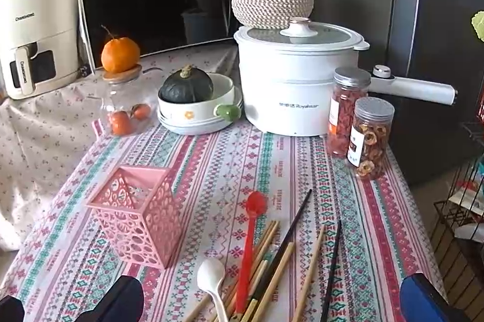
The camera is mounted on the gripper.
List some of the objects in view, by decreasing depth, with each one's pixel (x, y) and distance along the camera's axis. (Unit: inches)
- glass jar: [122, 116]; 22.4 in
- white bowl: [224, 91]; 22.3 in
- white bowl: [211, 125]; 21.4 in
- dark green pumpkin: [190, 84]; 20.6 in
- orange pumpkin: [119, 55]; 19.3 in
- white electric pot: [287, 74]; 18.1 in
- glass jar: [350, 84]; 16.6 in
- red spoon: [255, 203]; 16.6 in
- glass jar: [370, 129]; 16.4 in
- pink plastic basket: [143, 225]; 11.6 in

